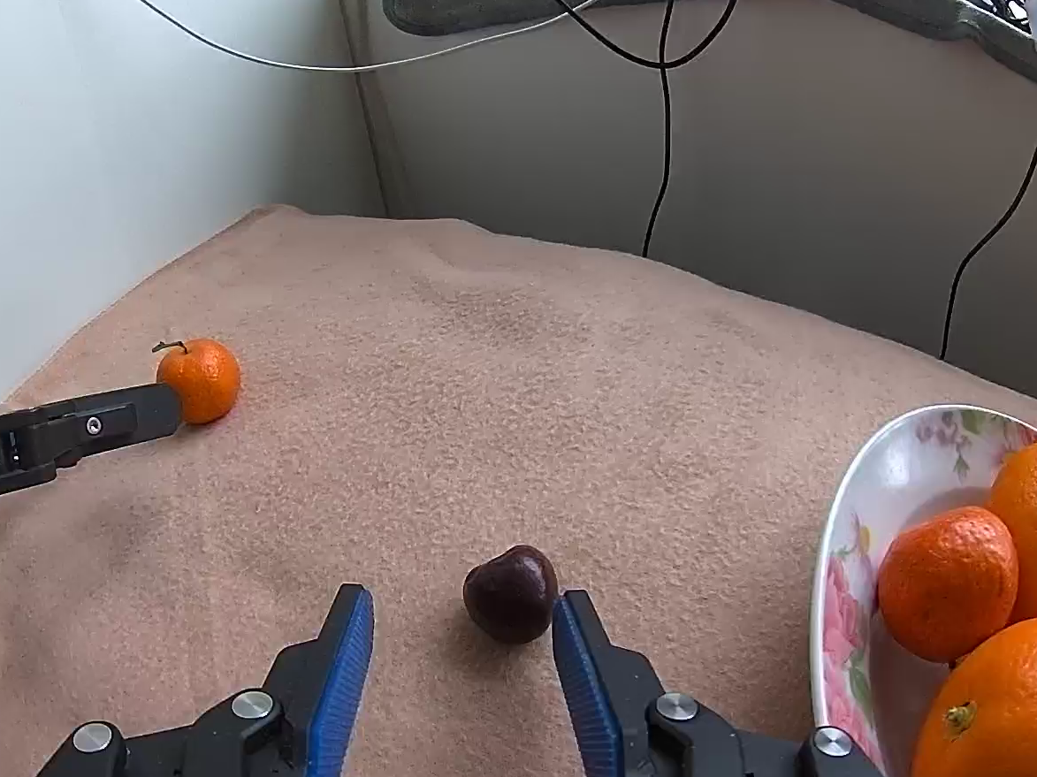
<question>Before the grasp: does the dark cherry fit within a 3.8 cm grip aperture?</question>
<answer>Yes.</answer>
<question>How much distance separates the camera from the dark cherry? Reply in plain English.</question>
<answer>Maybe 12.8 cm.</answer>
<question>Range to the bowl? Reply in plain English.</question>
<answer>10.2 cm.</answer>
